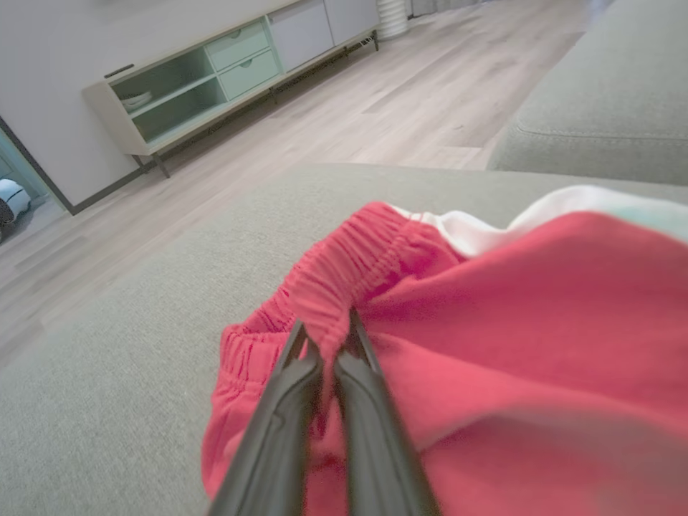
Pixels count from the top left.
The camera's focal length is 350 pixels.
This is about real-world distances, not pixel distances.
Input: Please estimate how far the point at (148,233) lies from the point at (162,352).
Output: Around 52.1in.
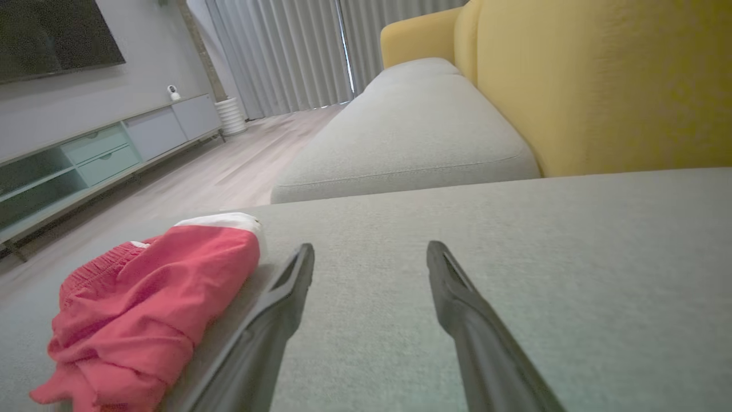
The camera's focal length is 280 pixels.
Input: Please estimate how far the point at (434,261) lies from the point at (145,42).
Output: Around 139.7in.
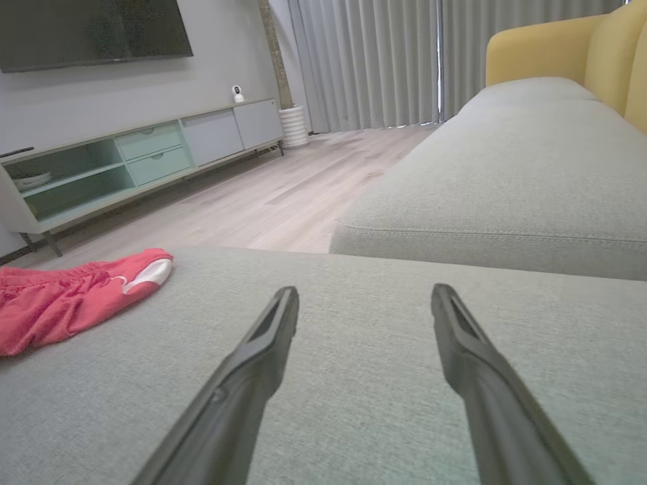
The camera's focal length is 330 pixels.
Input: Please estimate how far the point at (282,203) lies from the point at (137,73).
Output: Around 58.4in.
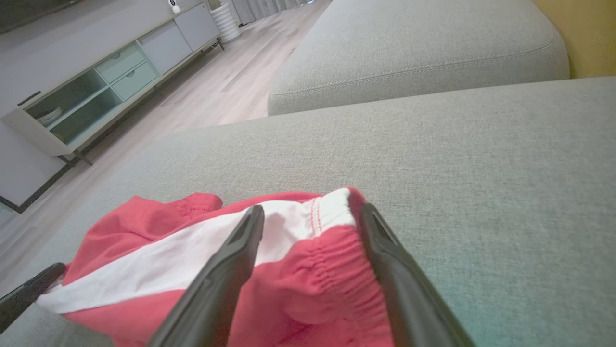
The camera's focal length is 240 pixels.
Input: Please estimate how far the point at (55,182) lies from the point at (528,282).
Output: Around 101.3in.
